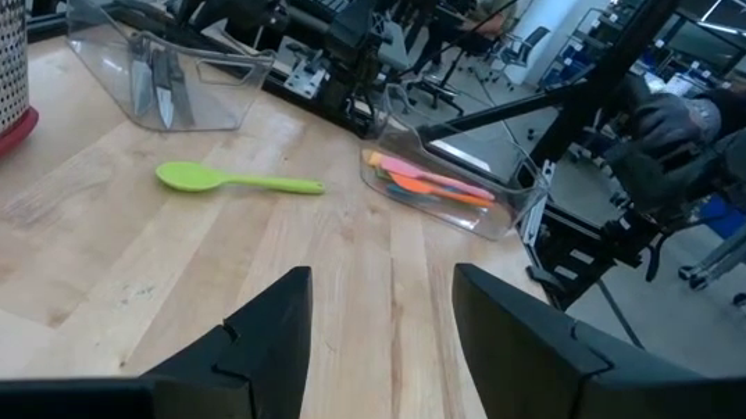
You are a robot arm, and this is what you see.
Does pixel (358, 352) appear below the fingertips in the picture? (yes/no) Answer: Yes.
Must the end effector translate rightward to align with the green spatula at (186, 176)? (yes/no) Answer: No.
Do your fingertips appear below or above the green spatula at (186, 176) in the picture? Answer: Below.
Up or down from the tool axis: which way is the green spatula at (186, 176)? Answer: Down.
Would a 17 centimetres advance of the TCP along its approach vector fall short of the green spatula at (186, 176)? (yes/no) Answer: Yes.
